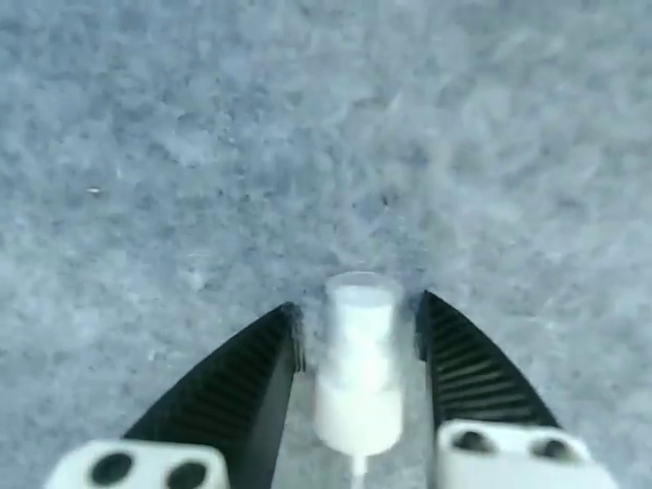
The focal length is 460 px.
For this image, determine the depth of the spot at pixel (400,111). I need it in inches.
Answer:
3.9
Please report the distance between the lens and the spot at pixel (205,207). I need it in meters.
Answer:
0.109
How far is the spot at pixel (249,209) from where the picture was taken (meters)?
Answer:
0.109
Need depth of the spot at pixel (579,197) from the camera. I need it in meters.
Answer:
0.107
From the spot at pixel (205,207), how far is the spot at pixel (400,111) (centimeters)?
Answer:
5.0
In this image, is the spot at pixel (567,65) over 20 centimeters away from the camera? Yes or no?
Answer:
No.
